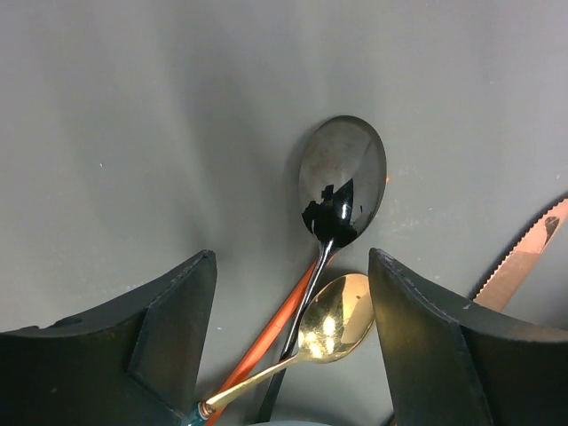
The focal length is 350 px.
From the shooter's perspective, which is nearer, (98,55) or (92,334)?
(92,334)

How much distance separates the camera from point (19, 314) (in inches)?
5.83

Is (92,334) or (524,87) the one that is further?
(524,87)

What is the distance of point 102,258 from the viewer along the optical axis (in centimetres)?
14.6

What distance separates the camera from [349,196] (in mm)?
142

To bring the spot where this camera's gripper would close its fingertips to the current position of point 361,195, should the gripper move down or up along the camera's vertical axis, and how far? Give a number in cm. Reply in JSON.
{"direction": "up", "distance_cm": 2.7}

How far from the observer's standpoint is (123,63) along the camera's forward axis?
0.12 meters

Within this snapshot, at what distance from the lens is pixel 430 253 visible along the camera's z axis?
16.8 centimetres

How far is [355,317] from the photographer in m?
0.17

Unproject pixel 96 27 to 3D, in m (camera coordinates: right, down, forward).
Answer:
(-0.067, -0.065, 0.120)

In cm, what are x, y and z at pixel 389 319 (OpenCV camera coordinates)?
(3.5, 3.7, 11.9)

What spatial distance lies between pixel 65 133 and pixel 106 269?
0.188 feet

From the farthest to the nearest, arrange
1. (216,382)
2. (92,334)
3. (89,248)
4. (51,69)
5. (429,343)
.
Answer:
(216,382), (89,248), (51,69), (429,343), (92,334)

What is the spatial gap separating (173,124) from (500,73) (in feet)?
0.45

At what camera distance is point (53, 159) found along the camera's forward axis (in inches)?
5.16

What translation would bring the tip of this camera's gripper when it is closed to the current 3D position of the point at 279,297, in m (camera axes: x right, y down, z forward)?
(-0.005, 0.020, 0.014)

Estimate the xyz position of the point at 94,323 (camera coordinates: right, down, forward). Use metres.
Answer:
(-0.042, 0.023, 0.073)

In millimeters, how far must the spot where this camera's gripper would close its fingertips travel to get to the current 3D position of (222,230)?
32

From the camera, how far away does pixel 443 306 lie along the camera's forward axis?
0.284 feet

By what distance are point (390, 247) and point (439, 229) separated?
2.6 cm

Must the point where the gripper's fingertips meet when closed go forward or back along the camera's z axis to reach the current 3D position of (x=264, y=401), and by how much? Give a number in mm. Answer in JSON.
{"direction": "forward", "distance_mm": 28}

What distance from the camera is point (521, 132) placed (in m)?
0.16

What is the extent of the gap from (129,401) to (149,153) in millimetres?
91

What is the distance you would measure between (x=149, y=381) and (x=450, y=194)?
142 mm

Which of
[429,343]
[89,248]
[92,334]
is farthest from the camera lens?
[89,248]

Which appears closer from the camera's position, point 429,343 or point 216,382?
point 429,343
